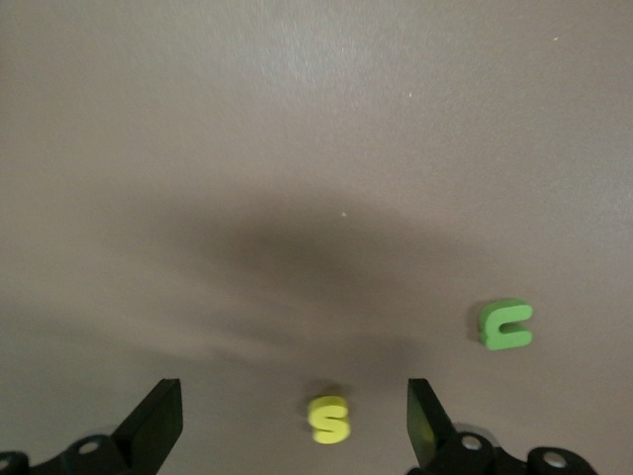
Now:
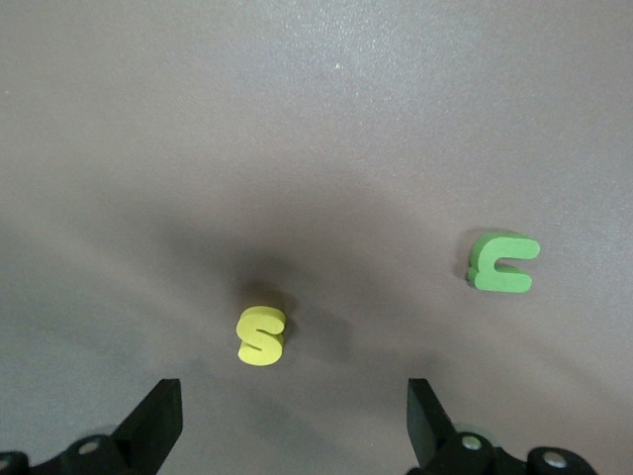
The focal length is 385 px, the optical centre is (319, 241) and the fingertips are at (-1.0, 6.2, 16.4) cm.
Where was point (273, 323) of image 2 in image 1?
[337, 410]
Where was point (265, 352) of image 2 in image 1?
[336, 432]
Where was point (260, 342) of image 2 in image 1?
[330, 426]
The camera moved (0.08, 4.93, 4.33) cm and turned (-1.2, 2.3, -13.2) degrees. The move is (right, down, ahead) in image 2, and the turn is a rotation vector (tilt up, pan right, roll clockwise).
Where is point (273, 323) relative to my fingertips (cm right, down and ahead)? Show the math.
Match in image 1: (337, 410)
Lens distortion: small
Corrected for the turn = (337, 410) rotated by (1.2, -2.3, 13.2) degrees = (284, 399)
Shift in y = 399 - 323 = 76 px
Pixels from centre = 399 - 241 = 158 px
Depth = (focal length * move down - pixels from centre * move ahead) / shift = (385 * 4.93 - 158 * 4.33) / 76 = (1898.05 - 684.14) / 76 = 1213.91 / 76 = 16.0 cm
Right of the camera = (x - centre x) * depth / focal length = (273 - 319) * 16.0 / 385 = -1.9 cm
Down from the camera = (y - centre y) * depth / focal length = (323 - 241) * 16.0 / 385 = 3.4 cm
From the fingertips = (right, down, depth) - fingertips = (-1.9, 3.4, 16.0) - (-1.0, 6.2, 16.4) = (-0.9, -2.8, -0.4) cm
Between the fingers? no
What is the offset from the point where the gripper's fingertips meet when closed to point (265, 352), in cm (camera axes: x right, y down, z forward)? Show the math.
Match in image 1: (336, 432)
Lens distortion: small
Corrected for the turn = (336, 432) rotated by (1.2, -2.3, 13.2) degrees = (278, 419)
Shift in y = 419 - 352 = 67 px
Pixels from centre = 419 - 241 = 178 px
Depth = (focal length * move down - pixels from centre * move ahead) / shift = (385 * 4.93 - 178 * 4.33) / 67 = (1898.05 - 770.74) / 67 = 1127.31 / 67 = 16.8 cm
Right of the camera = (x - centre x) * depth / focal length = (265 - 319) * 16.8 / 385 = -2.4 cm
Down from the camera = (y - centre y) * depth / focal length = (352 - 241) * 16.8 / 385 = 4.8 cm
From the fingertips = (right, down, depth) - fingertips = (-2.4, 4.8, 16.8) - (-1.0, 6.2, 16.4) = (-1.4, -1.4, 0.4) cm
Between the fingers? maybe
